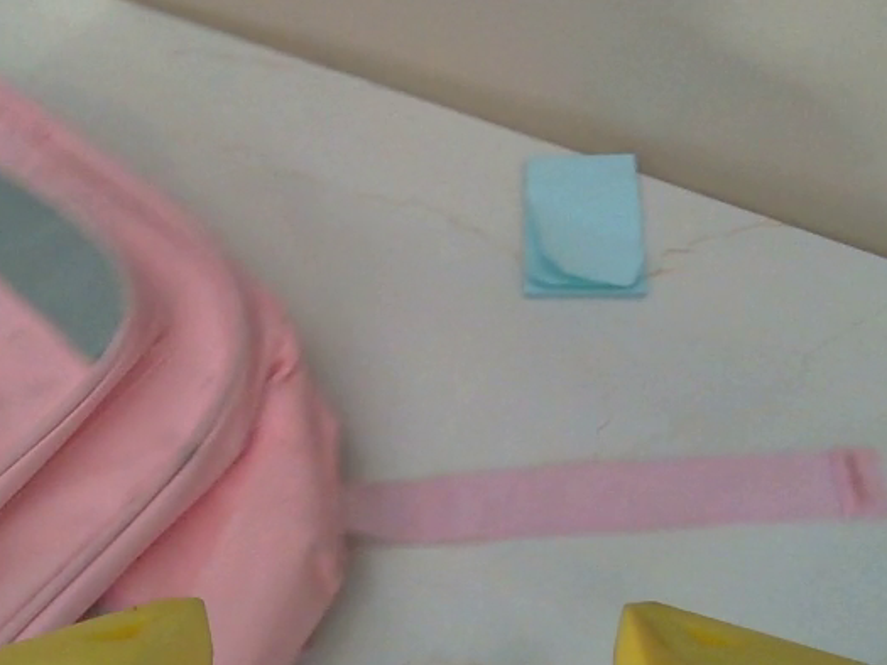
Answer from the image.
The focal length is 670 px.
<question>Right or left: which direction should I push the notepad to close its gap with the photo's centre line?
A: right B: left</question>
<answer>B: left</answer>
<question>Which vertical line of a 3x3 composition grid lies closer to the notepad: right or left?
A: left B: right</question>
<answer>B: right</answer>
